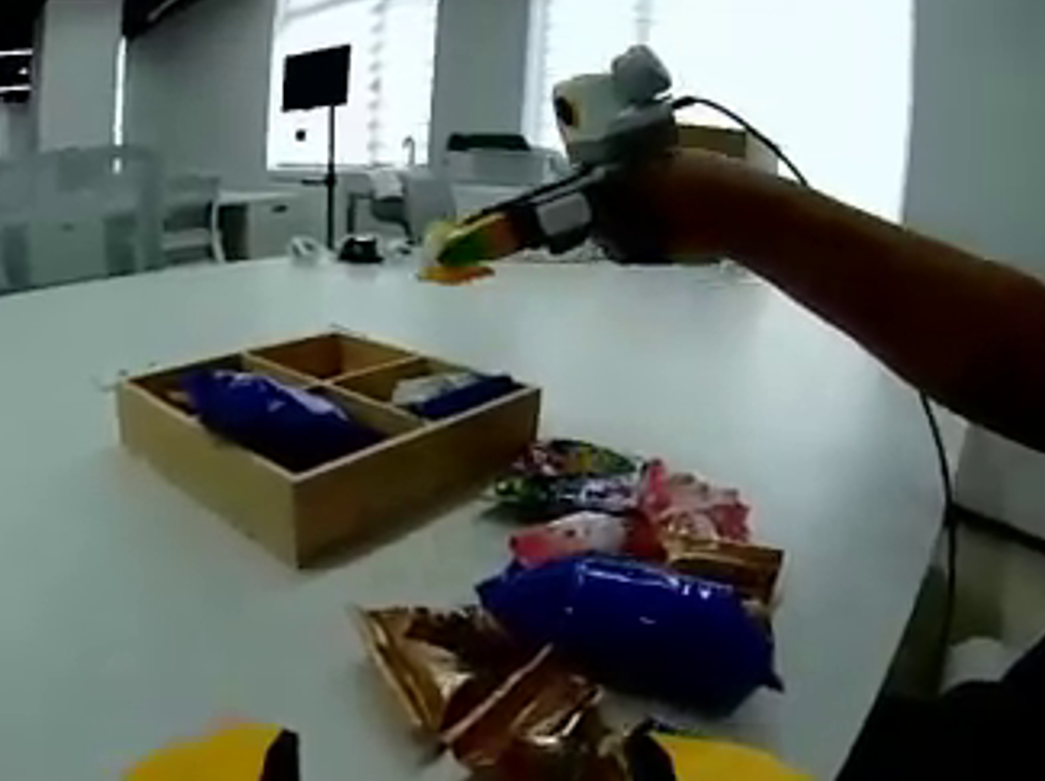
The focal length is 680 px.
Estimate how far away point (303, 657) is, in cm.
25.1
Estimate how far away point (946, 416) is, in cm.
59.6
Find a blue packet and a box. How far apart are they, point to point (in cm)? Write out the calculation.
Blue packet: pixel (651, 631), depth ≈ 22.8 cm
Box: pixel (313, 512), depth ≈ 30.8 cm
Offset in the image plane ≈ 14.0 cm
Depth offset = 30.8 − 22.8 = 8.0 cm
Straight-line distance = √(offset in the image plane² + depth offset²) = √(14.0² + 8.0²) = 16.1 cm
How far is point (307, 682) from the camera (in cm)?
23.8
